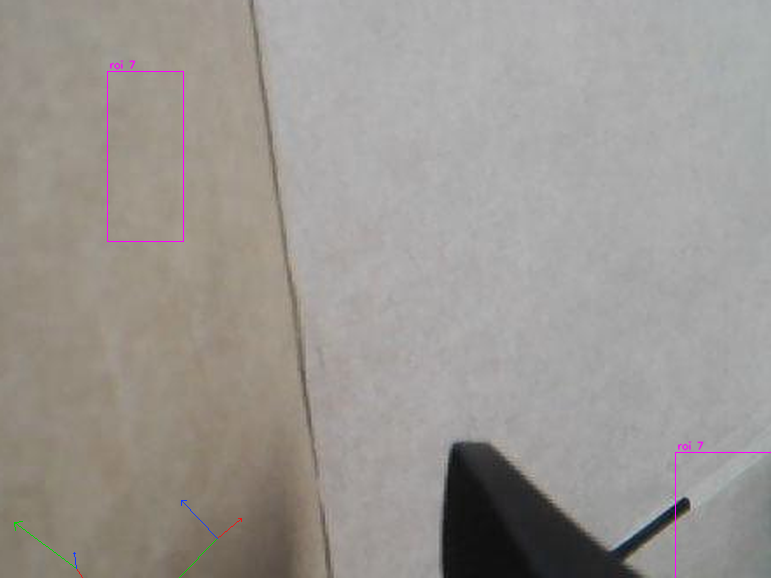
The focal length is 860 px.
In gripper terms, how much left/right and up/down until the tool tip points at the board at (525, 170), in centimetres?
Correction is 4 cm right and 3 cm up.
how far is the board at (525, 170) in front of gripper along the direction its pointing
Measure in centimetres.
Estimated 6 cm.
